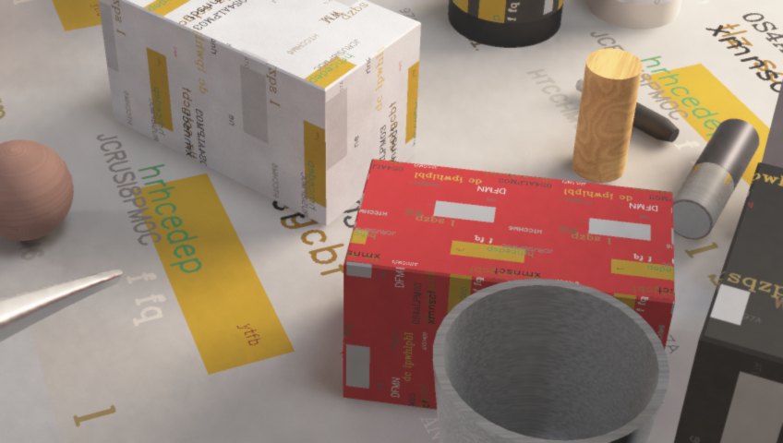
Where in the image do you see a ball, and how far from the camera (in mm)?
[32, 190], 546 mm

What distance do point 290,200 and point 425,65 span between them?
13.4cm

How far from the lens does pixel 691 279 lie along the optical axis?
1.852 ft

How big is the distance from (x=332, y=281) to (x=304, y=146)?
59 millimetres

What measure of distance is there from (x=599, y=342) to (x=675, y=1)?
0.35 m

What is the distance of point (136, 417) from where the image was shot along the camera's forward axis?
19.58 inches

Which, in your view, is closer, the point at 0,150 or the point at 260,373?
the point at 260,373

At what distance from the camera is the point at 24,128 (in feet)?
2.08

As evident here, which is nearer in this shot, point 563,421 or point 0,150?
point 563,421

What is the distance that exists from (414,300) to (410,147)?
0.16 metres

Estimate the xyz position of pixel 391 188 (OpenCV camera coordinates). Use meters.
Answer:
(0.000, -0.012, 0.495)

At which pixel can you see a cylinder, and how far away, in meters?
(606,114), 0.590 meters

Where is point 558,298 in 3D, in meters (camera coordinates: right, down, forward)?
(0.052, 0.024, 0.417)

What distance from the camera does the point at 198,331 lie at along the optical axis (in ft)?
1.75

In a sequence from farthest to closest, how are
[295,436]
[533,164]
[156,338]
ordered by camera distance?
[533,164] → [156,338] → [295,436]

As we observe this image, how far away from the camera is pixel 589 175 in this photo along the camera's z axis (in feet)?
2.01

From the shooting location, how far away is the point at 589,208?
0.49 m

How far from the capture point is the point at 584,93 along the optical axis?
23.38 inches

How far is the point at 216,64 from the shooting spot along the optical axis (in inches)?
22.50
